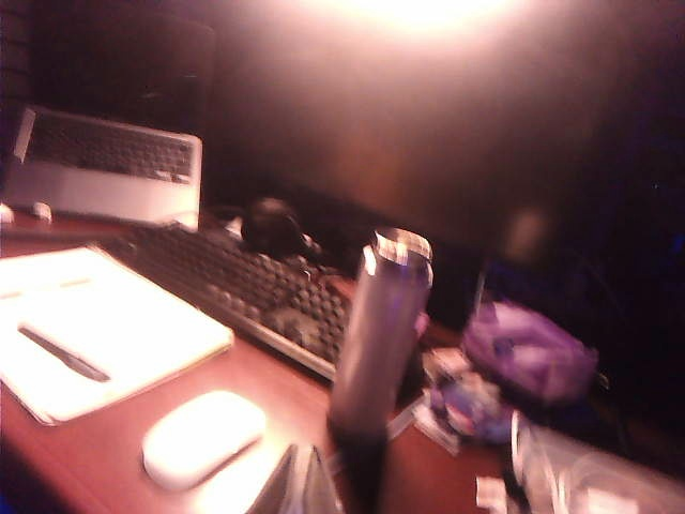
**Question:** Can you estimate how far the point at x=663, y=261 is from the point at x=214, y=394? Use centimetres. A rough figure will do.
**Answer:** 82

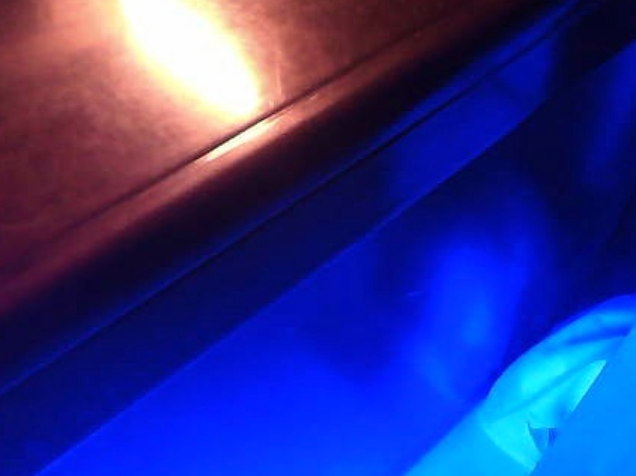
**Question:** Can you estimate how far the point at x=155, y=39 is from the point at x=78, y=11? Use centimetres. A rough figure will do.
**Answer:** 3

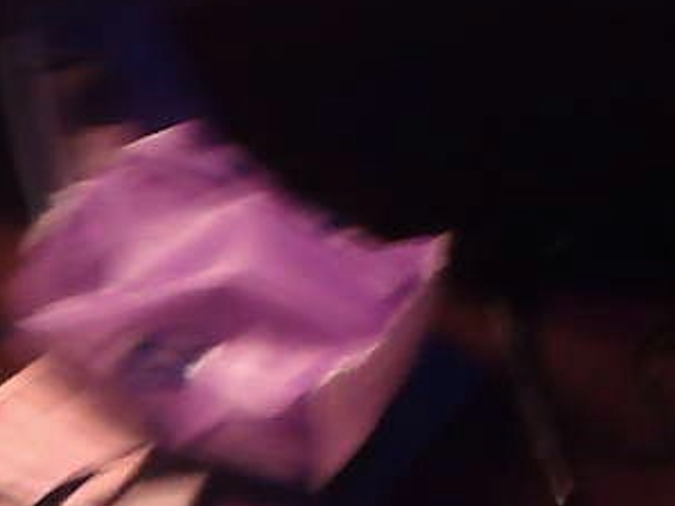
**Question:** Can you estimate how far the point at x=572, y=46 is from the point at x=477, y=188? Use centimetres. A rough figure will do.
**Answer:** 16

